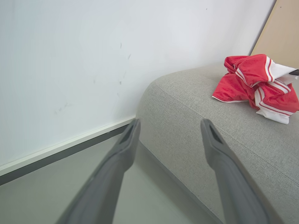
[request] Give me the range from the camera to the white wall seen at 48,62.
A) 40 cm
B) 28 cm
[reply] A
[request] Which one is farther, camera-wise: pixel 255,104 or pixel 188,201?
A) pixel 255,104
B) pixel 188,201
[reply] B
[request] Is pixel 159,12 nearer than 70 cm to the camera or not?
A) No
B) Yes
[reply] B
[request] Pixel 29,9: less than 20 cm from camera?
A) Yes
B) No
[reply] B
